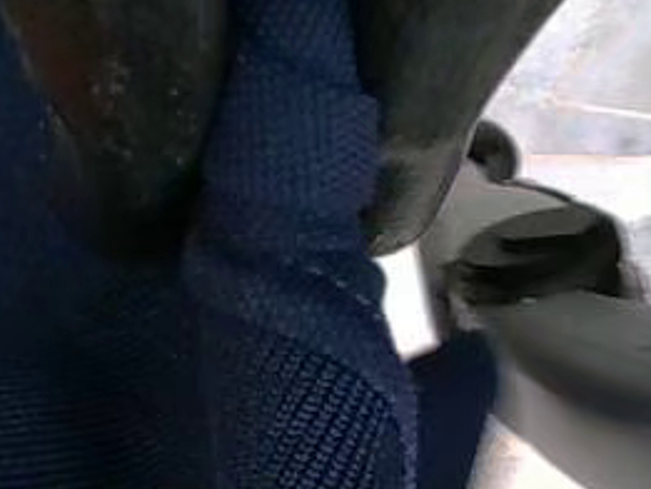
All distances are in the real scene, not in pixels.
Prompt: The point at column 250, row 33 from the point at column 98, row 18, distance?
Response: 10 mm

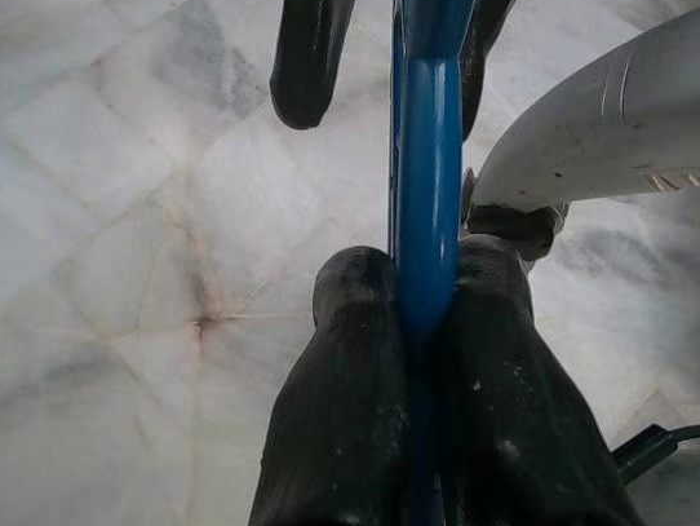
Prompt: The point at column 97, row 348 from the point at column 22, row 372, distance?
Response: 107 mm

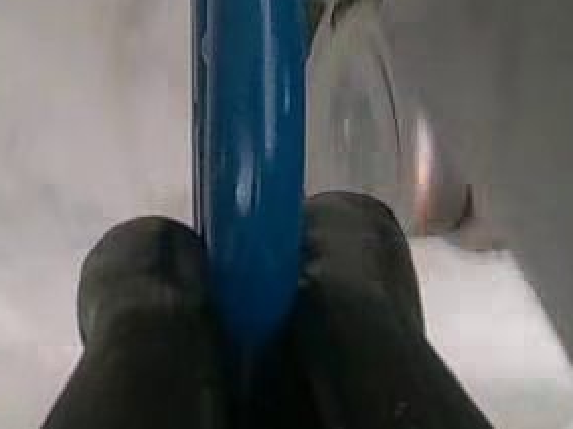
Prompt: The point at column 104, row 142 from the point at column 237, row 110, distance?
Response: 543 mm

